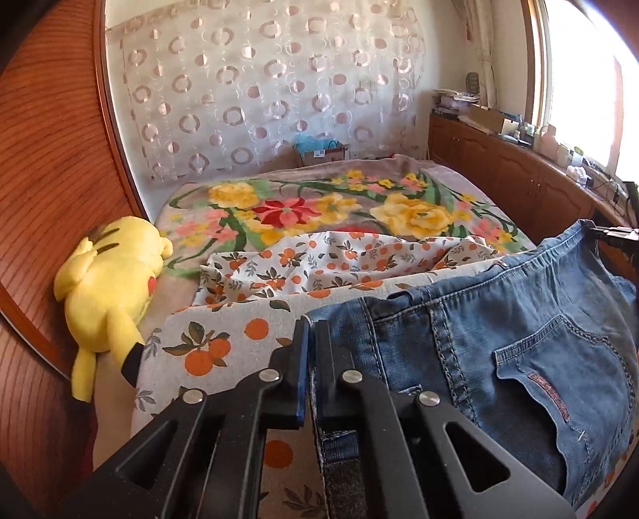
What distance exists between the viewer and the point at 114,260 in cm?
38.7

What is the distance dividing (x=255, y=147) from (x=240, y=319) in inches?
66.04

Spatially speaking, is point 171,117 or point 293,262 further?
point 171,117

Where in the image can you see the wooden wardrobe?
(51, 180)

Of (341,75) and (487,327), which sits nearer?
(487,327)

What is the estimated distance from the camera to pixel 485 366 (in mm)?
110

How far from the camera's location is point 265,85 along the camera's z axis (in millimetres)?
1293

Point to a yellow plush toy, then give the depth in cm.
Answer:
(112,287), 34.1 cm

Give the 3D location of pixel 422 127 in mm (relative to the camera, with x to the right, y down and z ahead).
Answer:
(889, -1144, 1635)

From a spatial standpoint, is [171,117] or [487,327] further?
[171,117]

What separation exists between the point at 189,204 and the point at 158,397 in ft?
2.831

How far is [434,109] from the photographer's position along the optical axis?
5.015ft

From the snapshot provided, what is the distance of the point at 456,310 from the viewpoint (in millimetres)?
128

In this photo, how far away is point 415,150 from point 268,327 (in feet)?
6.781

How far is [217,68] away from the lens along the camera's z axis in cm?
112.1

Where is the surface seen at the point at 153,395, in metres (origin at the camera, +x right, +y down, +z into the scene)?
(-0.128, 0.103, 0.147)

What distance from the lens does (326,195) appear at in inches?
34.27

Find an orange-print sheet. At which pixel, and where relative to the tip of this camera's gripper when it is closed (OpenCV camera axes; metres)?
(223, 343), offset (-0.073, 0.027, 0.054)

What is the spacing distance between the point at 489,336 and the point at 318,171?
3.402ft

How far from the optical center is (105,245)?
41.5 cm
